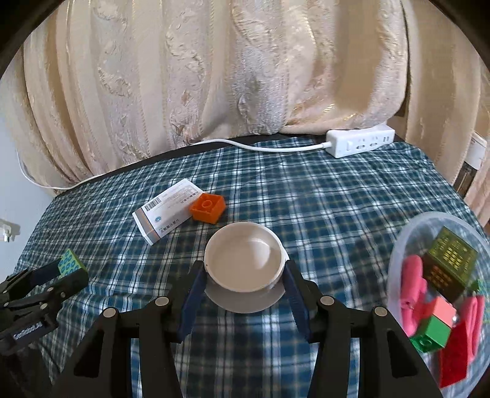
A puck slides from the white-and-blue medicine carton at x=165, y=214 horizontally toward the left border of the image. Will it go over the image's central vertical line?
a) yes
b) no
b
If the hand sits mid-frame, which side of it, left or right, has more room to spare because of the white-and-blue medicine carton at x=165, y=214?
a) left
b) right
b
